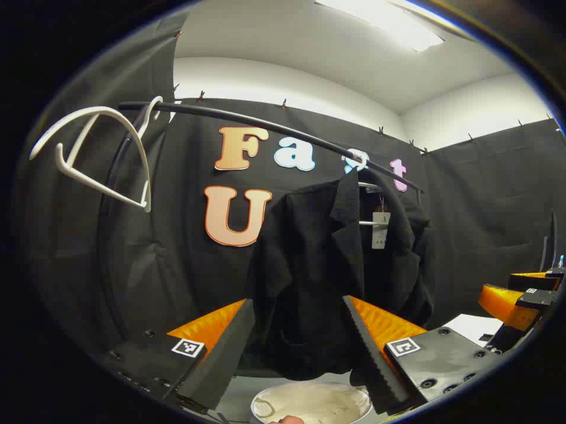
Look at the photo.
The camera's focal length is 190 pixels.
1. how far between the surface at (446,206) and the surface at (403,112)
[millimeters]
around 1971 mm
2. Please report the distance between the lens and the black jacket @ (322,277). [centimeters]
around 36 cm
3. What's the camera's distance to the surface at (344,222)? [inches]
around 14 in
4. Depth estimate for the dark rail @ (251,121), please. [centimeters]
around 29 cm
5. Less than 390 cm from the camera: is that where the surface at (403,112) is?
yes
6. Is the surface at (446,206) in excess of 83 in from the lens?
no
